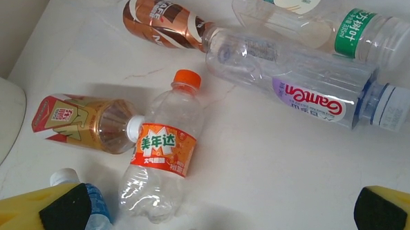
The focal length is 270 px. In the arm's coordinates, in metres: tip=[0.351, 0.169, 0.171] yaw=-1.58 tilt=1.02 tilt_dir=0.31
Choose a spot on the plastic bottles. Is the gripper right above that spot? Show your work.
Plastic bottles: at (164, 142)
Where the gripper would land: (309, 223)
Error right in the image ≈ -0.113 m
Error up in the image ≈ 0.069 m
Image right, in the arm's axes = (cos(yaw), sin(yaw)) = (cos(-1.58), sin(-1.58)) = (-0.009, -1.000)
Image up, in the arm's axes = (-sin(yaw), cos(yaw)) = (1.000, -0.009)
Move = error right · image right + error up · image up = -0.113 · (-0.009, -1.000) + 0.069 · (1.000, -0.009) = (0.070, 0.112) m
New position = tip + move = (0.351, 0.169) + (0.070, 0.112) = (0.421, 0.281) m
Distance to move = √(0.070² + 0.112²) = 0.132 m
Lined up (within 0.02 m)? 0.132 ≥ 0.02, so no
